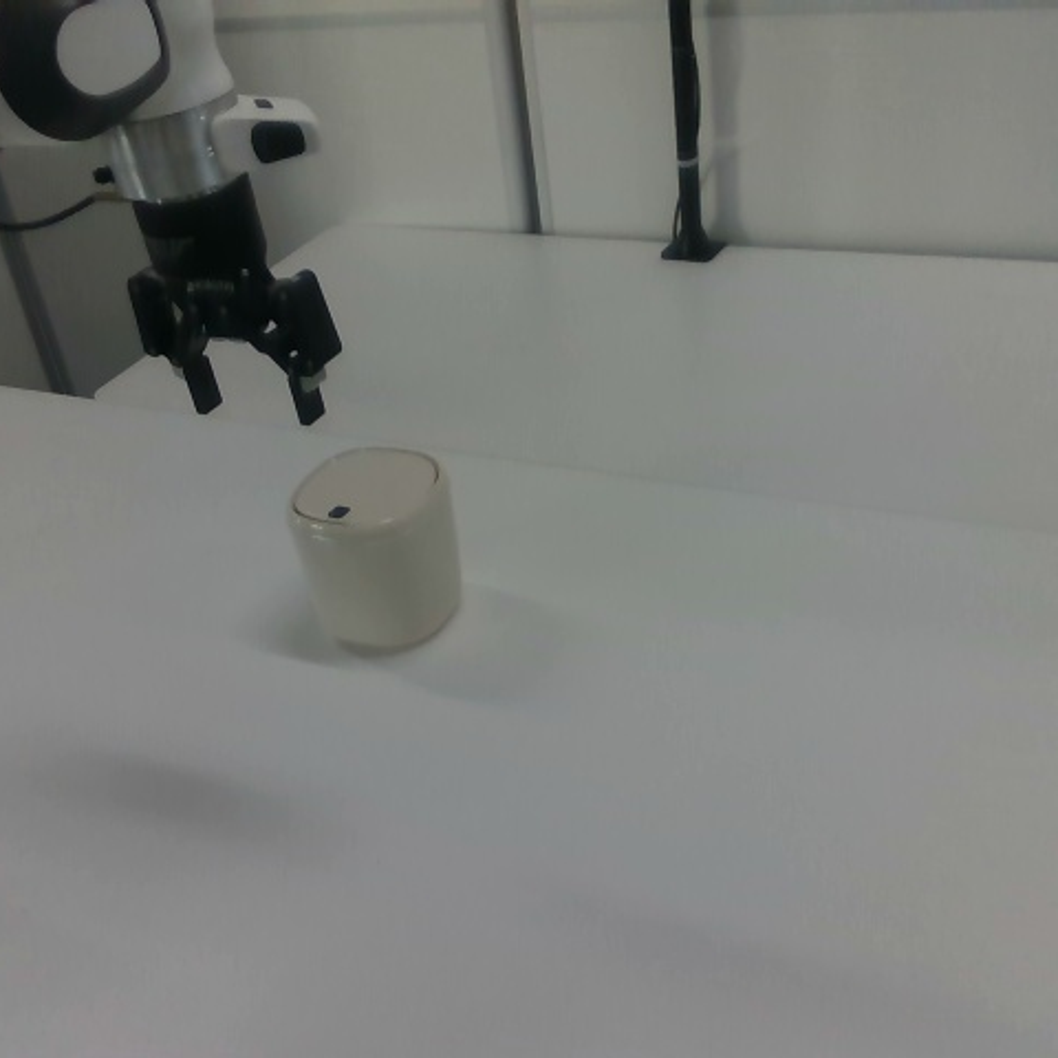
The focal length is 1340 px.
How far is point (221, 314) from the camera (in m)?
0.875
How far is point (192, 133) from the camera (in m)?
0.798
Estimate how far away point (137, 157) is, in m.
0.802
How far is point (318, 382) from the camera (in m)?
0.899
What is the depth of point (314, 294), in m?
0.864
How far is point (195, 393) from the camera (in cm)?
94.3
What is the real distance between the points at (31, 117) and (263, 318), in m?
0.211
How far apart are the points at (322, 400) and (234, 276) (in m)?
0.101
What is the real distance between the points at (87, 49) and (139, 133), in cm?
8.9
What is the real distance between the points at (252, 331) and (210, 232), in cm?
7.1
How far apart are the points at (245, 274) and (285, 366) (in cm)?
6.5
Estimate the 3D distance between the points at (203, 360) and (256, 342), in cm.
8.4
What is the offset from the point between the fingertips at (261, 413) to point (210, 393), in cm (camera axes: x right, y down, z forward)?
-3.9, -1.6, 1.6
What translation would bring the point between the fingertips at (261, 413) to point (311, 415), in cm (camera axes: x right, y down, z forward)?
4.0, 0.4, -3.3
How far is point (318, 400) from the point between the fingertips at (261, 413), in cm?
5.6
